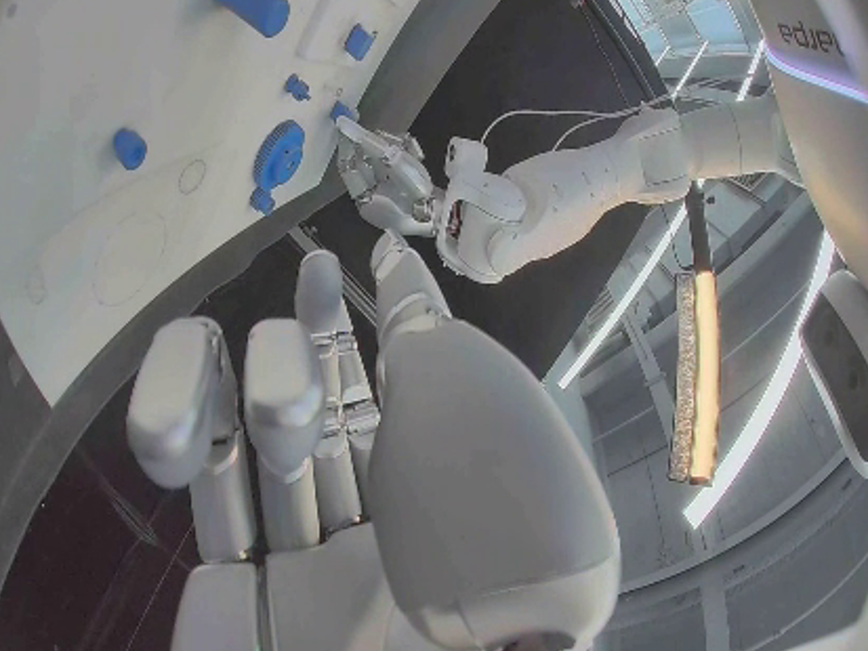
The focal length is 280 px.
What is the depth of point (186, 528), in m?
0.56
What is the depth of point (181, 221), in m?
0.17
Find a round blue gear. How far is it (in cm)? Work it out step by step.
Position in the image: (280, 152)
Edges: (263, 189), (296, 124)
Apparent size = √((296 - 263)² + (189 - 124)²) = 73 px
True size ≈ 6.1 cm
Distance = focal length × true size / apparent size = 280 × 6.1 / 73 = 23.4 cm
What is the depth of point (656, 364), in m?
2.06
